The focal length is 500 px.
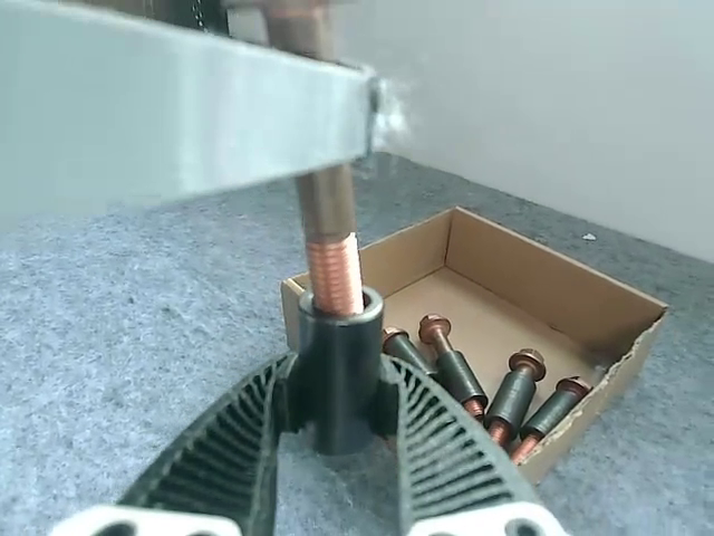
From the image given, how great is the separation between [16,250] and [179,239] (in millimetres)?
121

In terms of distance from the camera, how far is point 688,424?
0.897 feet

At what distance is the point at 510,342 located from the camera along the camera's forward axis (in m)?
0.321

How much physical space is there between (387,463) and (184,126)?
0.223 m

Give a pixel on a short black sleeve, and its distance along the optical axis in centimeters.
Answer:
(338, 369), 10.3 centimeters

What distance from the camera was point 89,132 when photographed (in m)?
0.048

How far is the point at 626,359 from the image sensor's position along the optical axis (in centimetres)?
24.3

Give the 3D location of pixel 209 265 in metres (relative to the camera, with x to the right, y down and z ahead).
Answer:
(-0.123, -0.002, 0.386)

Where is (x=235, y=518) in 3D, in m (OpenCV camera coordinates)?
(-0.020, 0.038, 0.077)

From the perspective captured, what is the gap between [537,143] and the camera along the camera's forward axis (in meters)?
0.470

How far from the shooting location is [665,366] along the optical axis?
311mm

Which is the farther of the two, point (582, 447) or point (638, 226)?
point (638, 226)

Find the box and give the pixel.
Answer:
(536, 268)

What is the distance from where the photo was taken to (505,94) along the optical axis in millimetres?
471

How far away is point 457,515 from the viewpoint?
75 millimetres

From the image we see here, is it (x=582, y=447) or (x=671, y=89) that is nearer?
(x=582, y=447)

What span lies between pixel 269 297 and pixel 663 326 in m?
0.271

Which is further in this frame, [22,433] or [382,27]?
[382,27]

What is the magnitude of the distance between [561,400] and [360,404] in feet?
0.615
